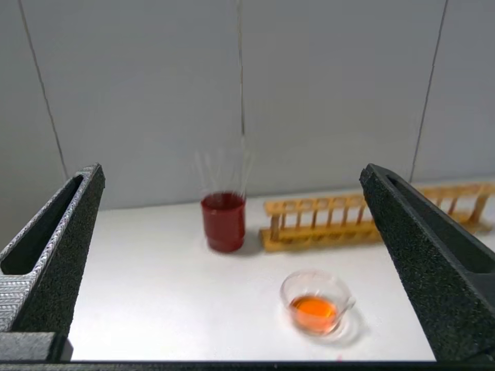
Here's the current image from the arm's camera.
breadth of the cup at (229, 236): 7.3 centimeters
object length the cup at (229, 236): 11.0 centimeters
the cup at (229, 236) z-depth: 58.9 centimeters
